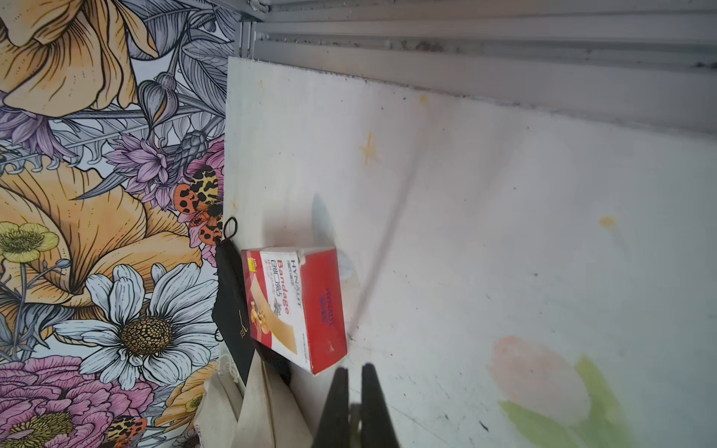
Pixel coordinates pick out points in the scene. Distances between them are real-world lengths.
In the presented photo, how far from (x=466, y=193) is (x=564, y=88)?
0.212 feet

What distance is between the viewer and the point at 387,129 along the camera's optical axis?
0.645 feet

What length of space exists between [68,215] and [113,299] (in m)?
0.16

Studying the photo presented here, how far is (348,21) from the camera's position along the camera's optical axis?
24.4 centimetres

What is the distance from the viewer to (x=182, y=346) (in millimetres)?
575

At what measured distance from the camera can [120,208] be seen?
0.40 meters

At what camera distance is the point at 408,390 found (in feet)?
0.68

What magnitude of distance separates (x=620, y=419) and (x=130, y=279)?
0.62m

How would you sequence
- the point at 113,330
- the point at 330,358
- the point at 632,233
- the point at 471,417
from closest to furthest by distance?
the point at 632,233 → the point at 471,417 → the point at 330,358 → the point at 113,330

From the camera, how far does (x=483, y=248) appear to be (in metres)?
0.15

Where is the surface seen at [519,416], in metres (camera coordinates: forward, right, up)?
(0.150, 0.101, -0.102)

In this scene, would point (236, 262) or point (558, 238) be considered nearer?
point (558, 238)

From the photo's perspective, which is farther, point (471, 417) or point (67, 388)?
point (67, 388)

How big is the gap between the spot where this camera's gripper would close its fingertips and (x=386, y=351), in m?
0.14

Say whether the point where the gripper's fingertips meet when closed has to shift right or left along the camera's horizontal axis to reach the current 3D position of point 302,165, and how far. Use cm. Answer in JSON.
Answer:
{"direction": "left", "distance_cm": 5.7}

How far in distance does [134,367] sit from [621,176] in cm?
76.3

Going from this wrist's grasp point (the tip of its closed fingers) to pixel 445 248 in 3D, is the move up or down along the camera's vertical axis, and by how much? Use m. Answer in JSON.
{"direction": "up", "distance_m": 0.041}

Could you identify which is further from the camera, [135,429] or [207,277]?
[135,429]

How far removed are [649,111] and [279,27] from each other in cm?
36.7

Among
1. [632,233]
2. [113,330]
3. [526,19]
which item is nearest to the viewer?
[632,233]

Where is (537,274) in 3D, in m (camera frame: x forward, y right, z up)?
(0.136, 0.100, -0.021)

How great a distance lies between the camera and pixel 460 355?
173 millimetres

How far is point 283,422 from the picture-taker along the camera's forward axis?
30.3 cm

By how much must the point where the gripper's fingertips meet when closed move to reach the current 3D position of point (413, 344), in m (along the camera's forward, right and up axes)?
(0.105, 0.048, -0.031)

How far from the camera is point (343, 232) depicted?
24.2 cm

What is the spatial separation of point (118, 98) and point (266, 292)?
1.076 ft

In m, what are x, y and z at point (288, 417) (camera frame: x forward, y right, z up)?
(0.312, -0.079, -0.212)
